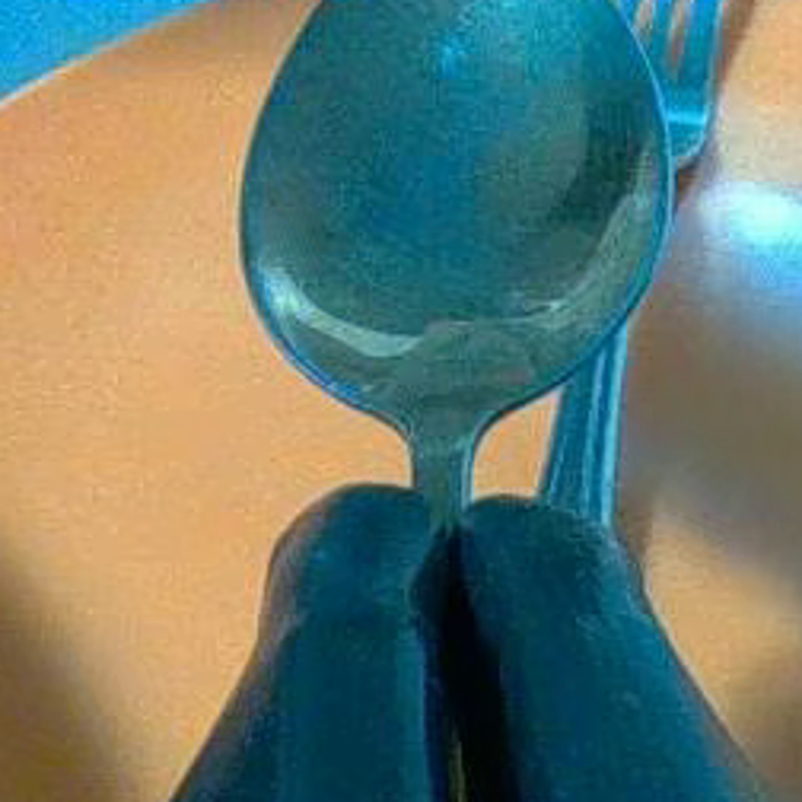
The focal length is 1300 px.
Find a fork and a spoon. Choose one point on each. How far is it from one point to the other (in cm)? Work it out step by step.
Fork: pixel (580, 478), depth ≈ 16.3 cm
Spoon: pixel (459, 151), depth ≈ 12.9 cm
Gap in the image plane ≈ 3.8 cm
Depth gap = 16.3 - 12.9 = 3.4 cm
Total distance = √(gap in the image plane² + depth gap²) = √(3.8² + 3.4²) = 5.1 cm
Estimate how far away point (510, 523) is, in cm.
9.6
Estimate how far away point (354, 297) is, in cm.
13.1
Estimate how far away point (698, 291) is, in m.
0.184
